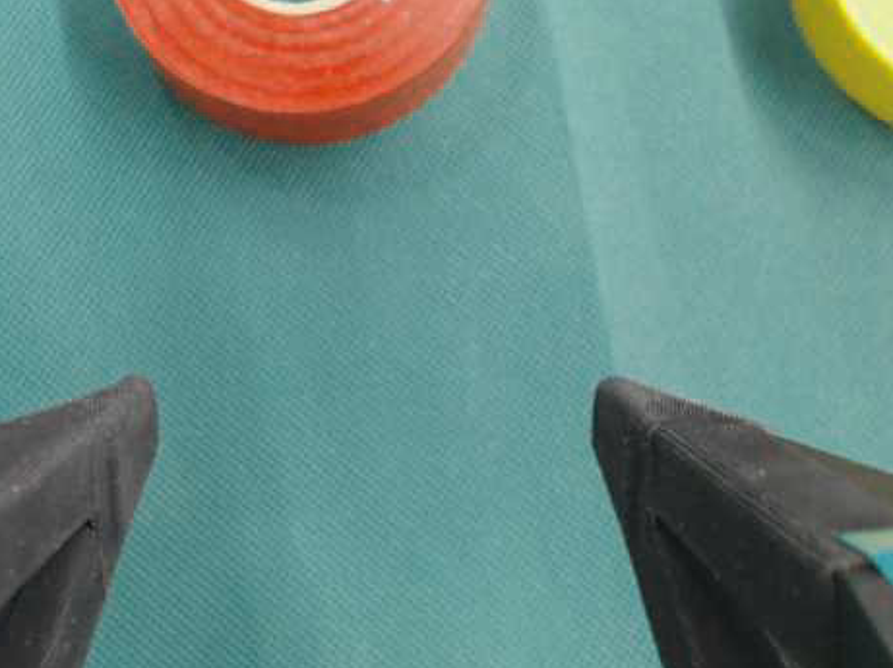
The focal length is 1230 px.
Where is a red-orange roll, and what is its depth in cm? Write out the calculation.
Pixel: (332, 68)
Endpoints: (130, 23), (479, 23)
Span in the image = 479 - 130 = 349 px
True span ≈ 6.4 cm
Depth = focal length * true span / span in the image = 1230 * 6.4 / 349 = 22.6 cm
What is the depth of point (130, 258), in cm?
23.9
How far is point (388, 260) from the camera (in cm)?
23.8
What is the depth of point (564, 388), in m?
0.234
